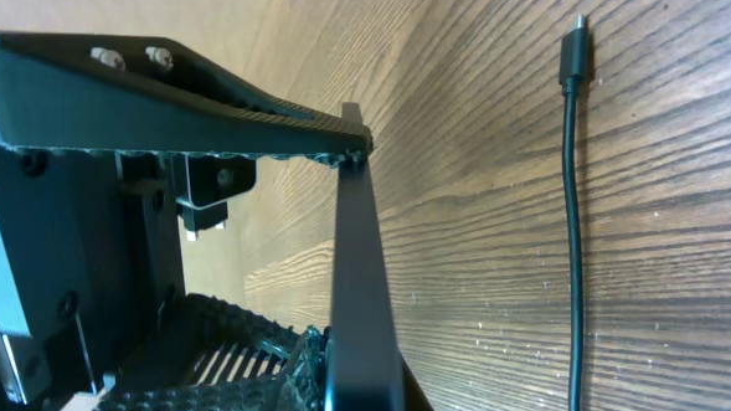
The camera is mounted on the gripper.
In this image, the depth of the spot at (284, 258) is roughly 57 centimeters.
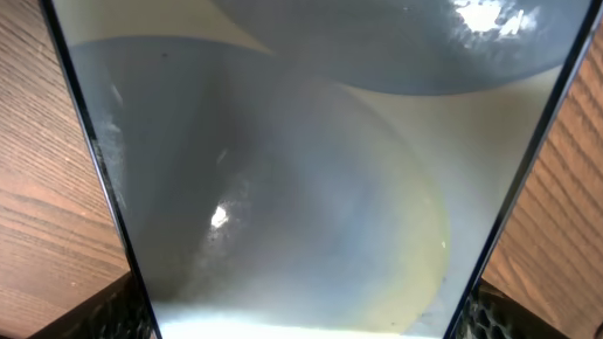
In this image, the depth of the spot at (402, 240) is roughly 7 centimeters.
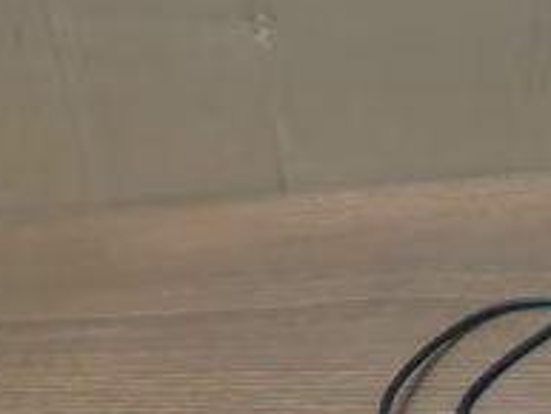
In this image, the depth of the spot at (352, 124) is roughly 64 centimeters.
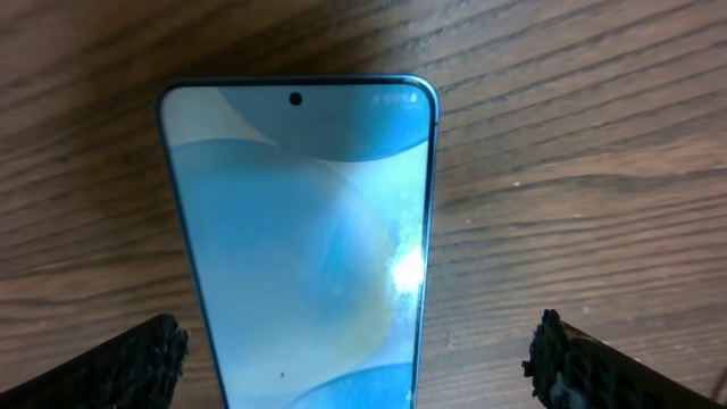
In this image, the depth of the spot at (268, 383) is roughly 14 centimeters.
